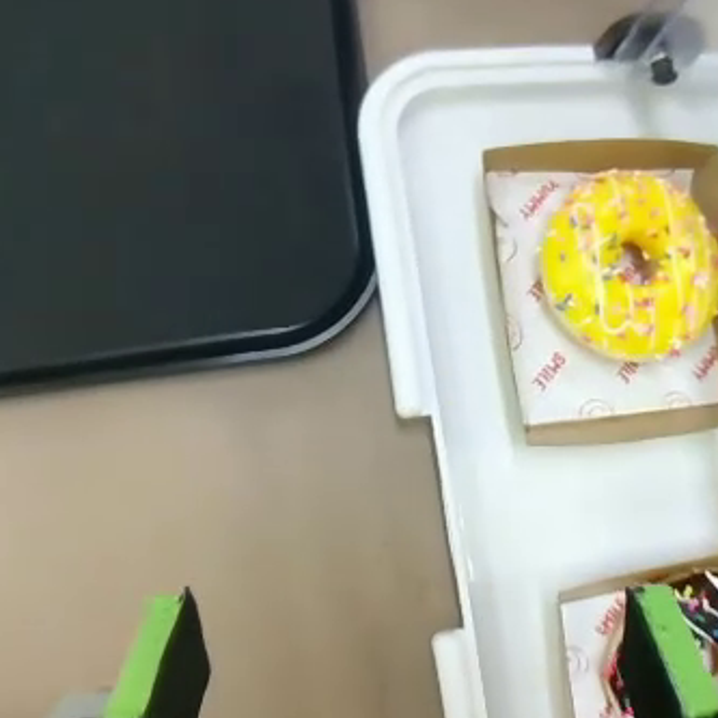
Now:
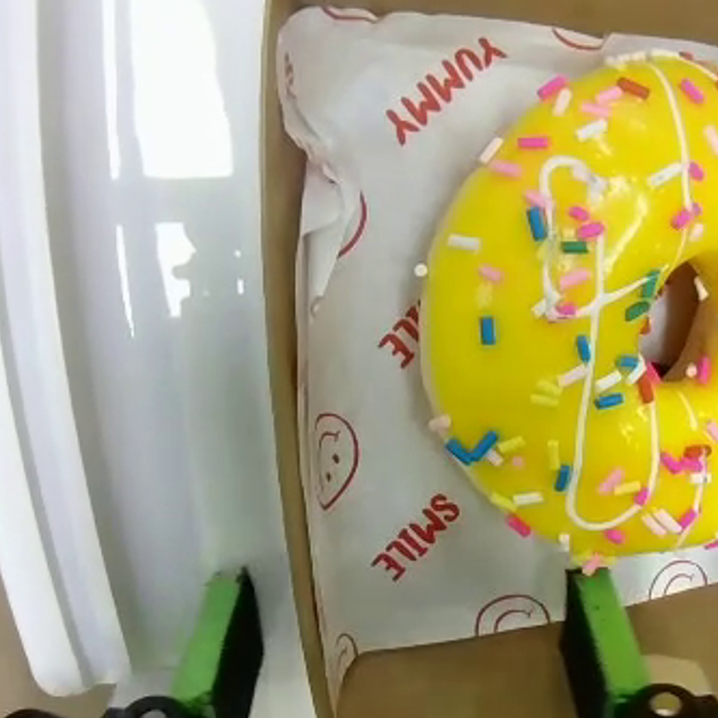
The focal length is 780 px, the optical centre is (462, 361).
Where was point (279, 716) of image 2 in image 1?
[494, 462]
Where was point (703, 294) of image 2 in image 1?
[646, 255]
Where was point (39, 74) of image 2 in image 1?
[404, 191]
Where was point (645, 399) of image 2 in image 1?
[623, 280]
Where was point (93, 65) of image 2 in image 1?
[417, 192]
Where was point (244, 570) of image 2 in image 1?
hidden
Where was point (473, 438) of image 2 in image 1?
[563, 296]
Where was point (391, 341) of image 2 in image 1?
[531, 292]
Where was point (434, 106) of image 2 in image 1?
[536, 206]
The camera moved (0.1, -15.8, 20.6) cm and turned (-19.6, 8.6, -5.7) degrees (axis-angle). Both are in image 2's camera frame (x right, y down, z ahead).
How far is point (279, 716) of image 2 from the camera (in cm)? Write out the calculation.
Same point in image 1: (494, 462)
Lens distortion: too large to triangulate
Depth by eye: about 15.6 cm
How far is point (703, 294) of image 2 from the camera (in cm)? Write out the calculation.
Same point in image 1: (646, 255)
Lens distortion: too large to triangulate
Depth by eye: about 14.2 cm
